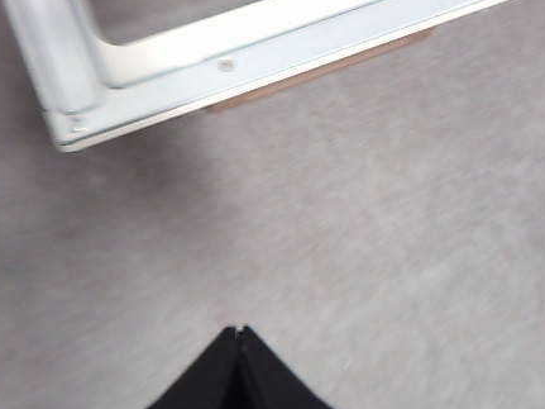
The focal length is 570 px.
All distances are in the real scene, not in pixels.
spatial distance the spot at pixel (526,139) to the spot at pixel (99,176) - 0.243 m
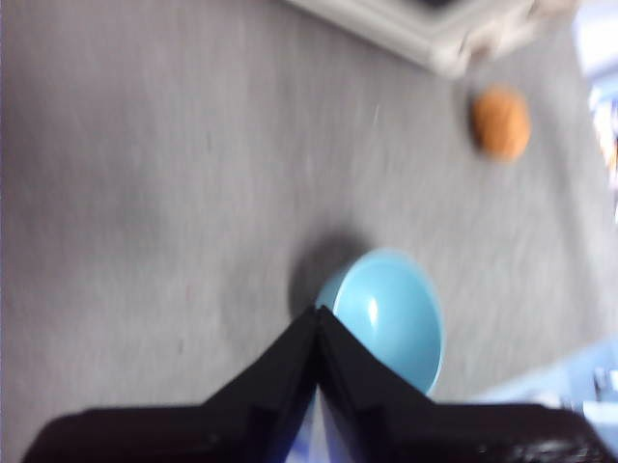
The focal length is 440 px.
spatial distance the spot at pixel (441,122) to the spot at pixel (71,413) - 0.455 m
